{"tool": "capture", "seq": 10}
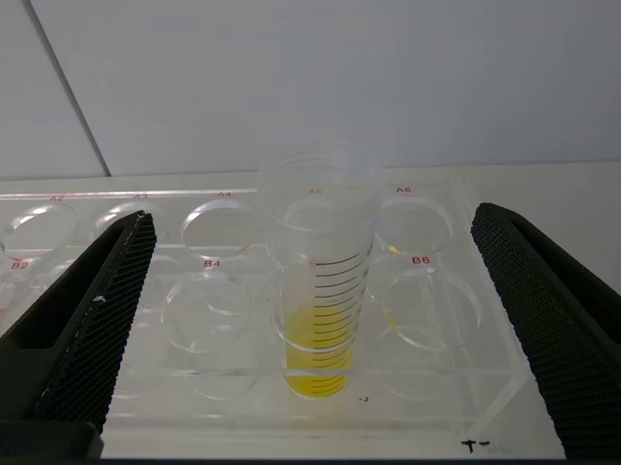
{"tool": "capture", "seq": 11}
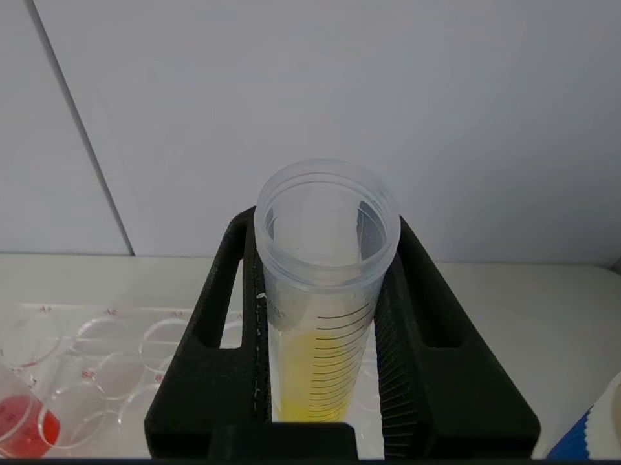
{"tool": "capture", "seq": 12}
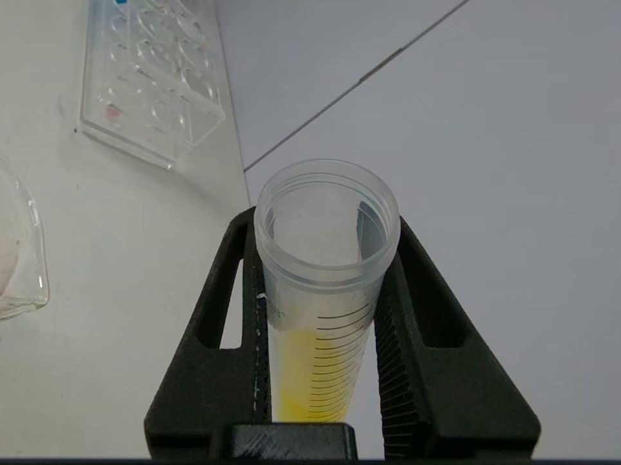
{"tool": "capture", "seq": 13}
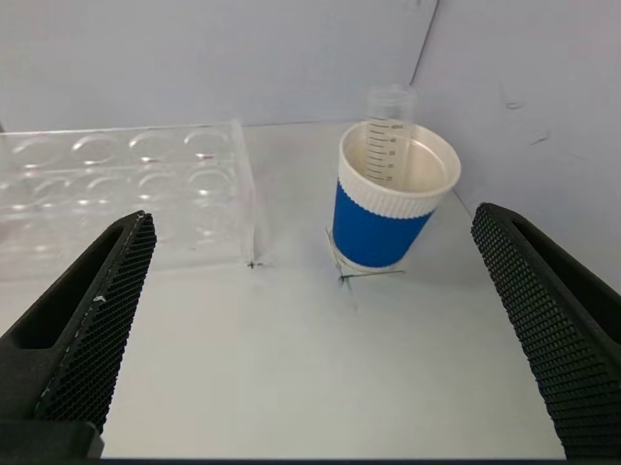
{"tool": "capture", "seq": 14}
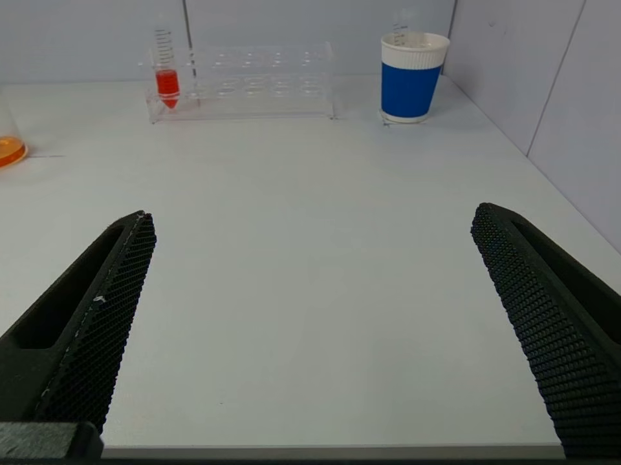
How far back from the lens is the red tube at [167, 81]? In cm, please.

51.9

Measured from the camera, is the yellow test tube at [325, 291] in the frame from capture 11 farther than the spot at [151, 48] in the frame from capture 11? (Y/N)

N

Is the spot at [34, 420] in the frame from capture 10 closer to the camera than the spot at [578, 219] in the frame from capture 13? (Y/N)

Y

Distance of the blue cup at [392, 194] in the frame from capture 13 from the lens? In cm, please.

25.0

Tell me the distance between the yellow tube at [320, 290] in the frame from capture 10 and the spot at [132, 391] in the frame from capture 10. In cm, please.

12.3

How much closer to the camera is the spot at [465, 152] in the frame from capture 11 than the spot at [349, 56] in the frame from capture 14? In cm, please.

39.5

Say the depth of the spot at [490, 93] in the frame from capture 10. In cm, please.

25.8

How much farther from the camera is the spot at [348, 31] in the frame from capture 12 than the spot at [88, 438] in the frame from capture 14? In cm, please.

34.2

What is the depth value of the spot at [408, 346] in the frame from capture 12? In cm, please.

8.5

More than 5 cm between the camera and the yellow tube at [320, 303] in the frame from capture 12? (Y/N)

Y

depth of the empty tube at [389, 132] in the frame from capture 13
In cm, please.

30.0

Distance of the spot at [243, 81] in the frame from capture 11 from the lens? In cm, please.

23.3

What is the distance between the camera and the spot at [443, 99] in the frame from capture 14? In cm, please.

59.4

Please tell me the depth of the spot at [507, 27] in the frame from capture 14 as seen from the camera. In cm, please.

49.3

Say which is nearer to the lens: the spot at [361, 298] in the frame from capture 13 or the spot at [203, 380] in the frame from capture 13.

spot at [203, 380] in the frame from capture 13

